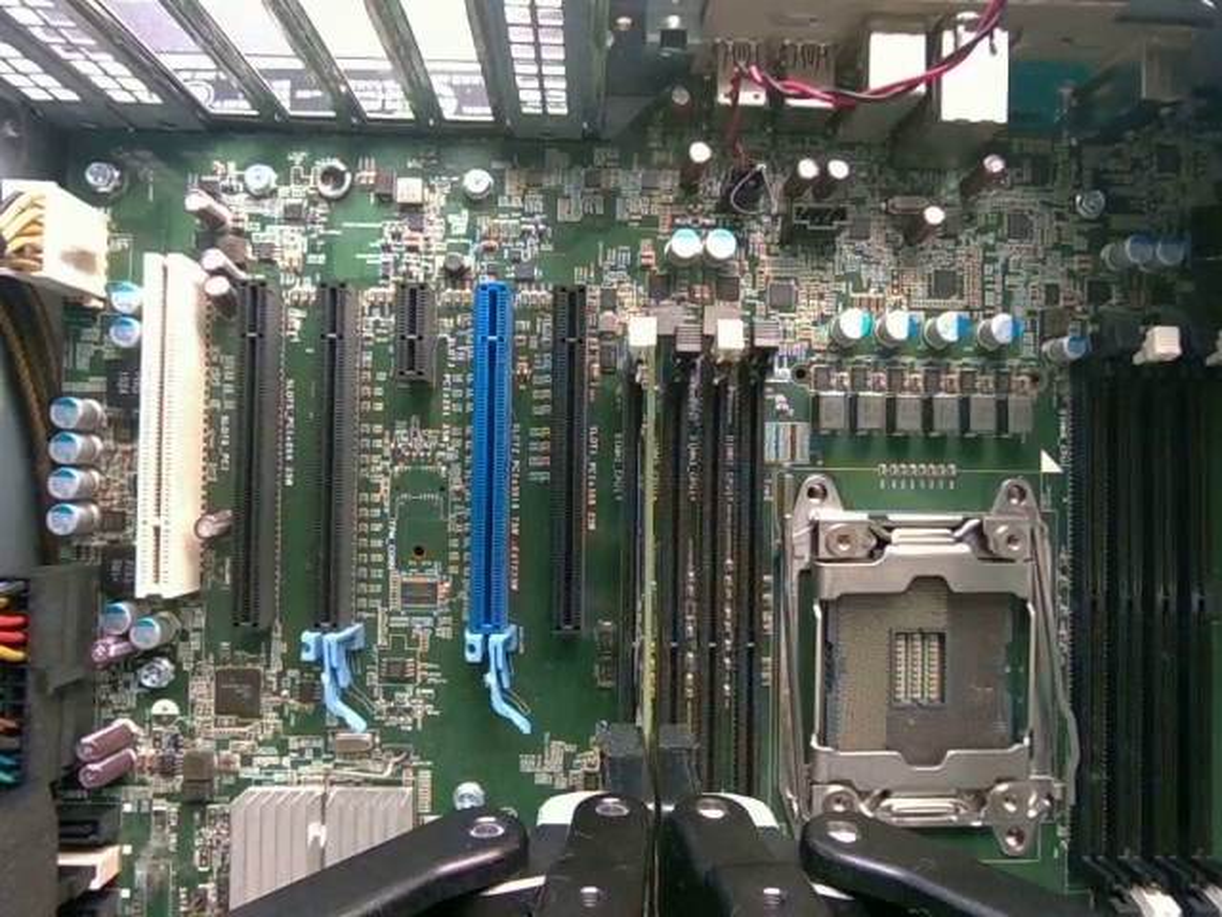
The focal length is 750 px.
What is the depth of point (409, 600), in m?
0.202
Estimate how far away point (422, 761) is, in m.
0.201
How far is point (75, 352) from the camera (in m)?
0.199
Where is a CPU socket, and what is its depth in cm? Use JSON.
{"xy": [927, 660], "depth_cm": 20.4}
